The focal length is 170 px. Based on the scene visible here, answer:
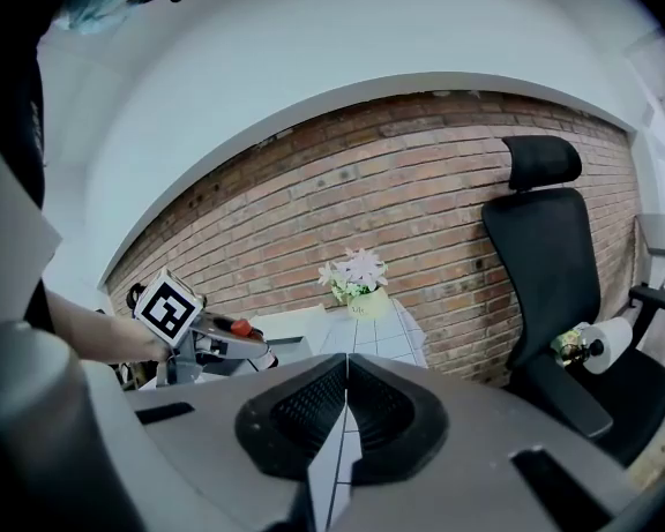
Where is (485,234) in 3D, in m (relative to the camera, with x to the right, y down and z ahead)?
(0.534, -0.115, 0.483)

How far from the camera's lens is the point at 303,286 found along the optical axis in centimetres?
65.7

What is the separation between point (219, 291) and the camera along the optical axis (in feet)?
2.48

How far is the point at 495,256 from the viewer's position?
484 millimetres

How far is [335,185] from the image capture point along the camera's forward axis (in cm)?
57.2

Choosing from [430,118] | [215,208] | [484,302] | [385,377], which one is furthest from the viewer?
[215,208]

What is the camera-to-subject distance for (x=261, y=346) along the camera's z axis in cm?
23.9

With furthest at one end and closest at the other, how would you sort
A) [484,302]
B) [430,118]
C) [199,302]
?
[484,302], [430,118], [199,302]

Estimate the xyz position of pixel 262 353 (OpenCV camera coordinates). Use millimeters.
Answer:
(-107, 131, 238)

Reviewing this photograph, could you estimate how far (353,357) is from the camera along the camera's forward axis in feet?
0.33

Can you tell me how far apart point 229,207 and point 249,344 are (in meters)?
0.66

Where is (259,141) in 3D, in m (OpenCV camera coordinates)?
(-0.278, -0.463, 0.554)

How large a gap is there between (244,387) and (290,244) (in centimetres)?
60.3

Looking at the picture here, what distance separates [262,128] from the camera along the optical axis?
49.1cm

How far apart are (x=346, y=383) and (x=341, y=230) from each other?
532 mm

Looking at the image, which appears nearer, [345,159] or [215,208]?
[345,159]

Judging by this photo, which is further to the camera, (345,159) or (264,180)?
(264,180)

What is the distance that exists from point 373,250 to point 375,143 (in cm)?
37.4

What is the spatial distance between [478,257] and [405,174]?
1.272 feet

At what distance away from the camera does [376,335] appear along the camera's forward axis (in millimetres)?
388

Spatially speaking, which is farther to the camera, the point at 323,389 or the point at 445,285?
the point at 445,285

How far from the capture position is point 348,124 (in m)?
0.52
